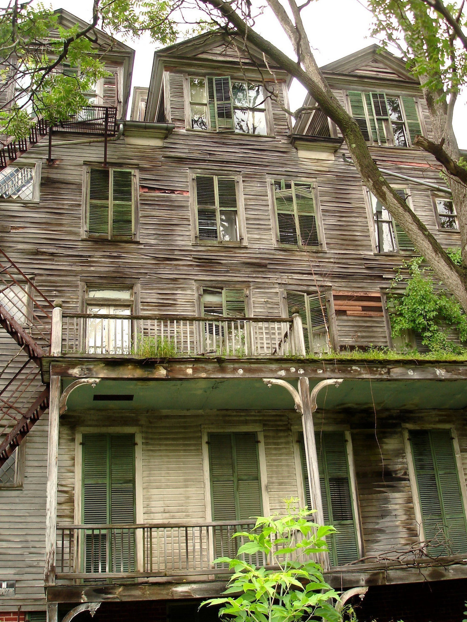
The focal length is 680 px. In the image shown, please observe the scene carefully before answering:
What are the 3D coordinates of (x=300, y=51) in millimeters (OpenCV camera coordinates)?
(1178, -4552, 11855)

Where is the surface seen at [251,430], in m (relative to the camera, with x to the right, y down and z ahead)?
(0.38, 2.59, 14.73)

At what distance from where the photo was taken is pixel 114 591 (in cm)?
1111

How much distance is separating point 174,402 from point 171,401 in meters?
0.08

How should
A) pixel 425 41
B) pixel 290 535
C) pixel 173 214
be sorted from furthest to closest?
pixel 173 214 → pixel 290 535 → pixel 425 41

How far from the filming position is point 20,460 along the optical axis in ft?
44.6

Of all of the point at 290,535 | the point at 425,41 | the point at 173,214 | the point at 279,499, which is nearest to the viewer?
the point at 425,41

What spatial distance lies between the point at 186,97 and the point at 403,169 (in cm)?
633

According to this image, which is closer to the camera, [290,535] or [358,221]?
[290,535]

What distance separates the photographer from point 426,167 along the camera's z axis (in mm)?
19310

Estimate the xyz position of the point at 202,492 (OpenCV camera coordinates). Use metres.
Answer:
(-0.63, 3.74, 14.00)

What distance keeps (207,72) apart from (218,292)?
6.54m

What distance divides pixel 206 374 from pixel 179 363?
55cm

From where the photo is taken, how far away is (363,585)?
1218 cm

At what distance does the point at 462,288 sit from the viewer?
9245 mm

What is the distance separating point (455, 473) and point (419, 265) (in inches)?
214

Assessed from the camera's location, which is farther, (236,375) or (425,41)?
(236,375)

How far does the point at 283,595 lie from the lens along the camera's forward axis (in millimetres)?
10777

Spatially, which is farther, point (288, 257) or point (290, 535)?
point (288, 257)

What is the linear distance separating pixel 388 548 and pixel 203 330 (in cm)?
615

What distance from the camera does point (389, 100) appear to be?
19.9 m

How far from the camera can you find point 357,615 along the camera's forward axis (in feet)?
44.5

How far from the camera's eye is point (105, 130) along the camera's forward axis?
54.2 ft
